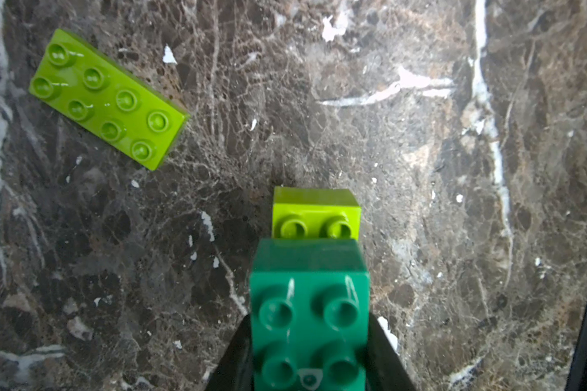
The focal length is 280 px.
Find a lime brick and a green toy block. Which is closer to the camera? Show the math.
Lime brick: at (313, 213), depth ~ 9.6 cm
Green toy block: at (88, 88), depth ~ 12.9 cm
Comparison: 9.6 < 12.9
Closer: lime brick
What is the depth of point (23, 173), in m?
0.146
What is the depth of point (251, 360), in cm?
7.3
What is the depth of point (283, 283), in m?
0.072
